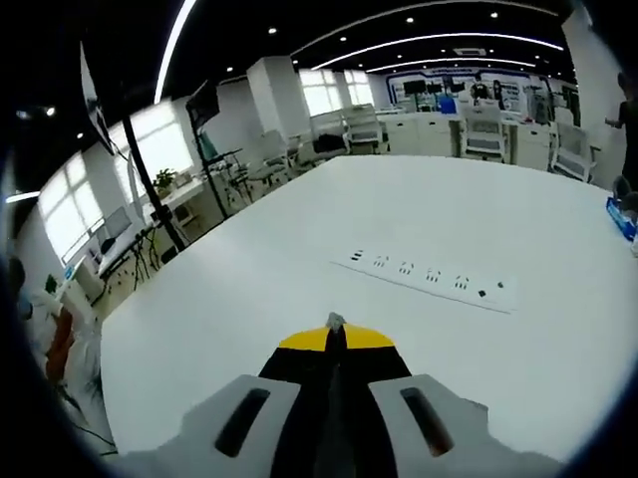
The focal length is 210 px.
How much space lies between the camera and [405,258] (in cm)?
30.8

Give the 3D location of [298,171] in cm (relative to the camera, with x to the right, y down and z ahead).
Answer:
(-57.5, -113.1, 376.4)

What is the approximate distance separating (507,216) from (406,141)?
230.1 centimetres

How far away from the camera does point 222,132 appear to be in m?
3.869

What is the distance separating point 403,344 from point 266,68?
474.0 cm

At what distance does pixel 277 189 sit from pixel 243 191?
8.106 ft

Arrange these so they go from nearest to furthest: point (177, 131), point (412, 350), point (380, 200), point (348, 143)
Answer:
1. point (412, 350)
2. point (380, 200)
3. point (348, 143)
4. point (177, 131)

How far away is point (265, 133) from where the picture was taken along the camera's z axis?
3138 mm

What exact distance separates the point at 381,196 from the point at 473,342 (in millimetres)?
395

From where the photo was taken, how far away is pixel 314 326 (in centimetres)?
24.5

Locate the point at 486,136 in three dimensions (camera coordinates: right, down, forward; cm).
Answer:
(163.7, -100.4, 158.3)

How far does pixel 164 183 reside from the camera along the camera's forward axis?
2.259 metres

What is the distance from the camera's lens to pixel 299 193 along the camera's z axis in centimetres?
65.9

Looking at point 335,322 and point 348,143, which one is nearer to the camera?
point 335,322

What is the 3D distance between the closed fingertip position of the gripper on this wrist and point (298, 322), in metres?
0.150

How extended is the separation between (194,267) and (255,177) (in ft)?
8.512

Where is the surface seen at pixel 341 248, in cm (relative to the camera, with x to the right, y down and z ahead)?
(2.0, 2.7, 36.8)

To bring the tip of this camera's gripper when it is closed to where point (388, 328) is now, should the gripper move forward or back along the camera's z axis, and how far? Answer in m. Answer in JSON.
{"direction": "forward", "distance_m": 0.090}

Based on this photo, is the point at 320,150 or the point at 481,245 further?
the point at 320,150

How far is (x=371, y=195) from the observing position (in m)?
0.519

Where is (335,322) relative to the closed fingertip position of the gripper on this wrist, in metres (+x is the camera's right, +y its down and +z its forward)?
(-0.008, 0.001, -0.002)

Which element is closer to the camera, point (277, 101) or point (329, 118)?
point (329, 118)

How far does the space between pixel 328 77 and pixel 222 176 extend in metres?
5.174

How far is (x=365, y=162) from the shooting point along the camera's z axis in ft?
2.552

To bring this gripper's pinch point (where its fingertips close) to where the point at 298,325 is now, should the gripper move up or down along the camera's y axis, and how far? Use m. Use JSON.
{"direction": "down", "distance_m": 0.063}

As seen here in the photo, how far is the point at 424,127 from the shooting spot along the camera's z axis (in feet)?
6.652

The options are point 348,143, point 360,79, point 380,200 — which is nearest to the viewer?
point 380,200
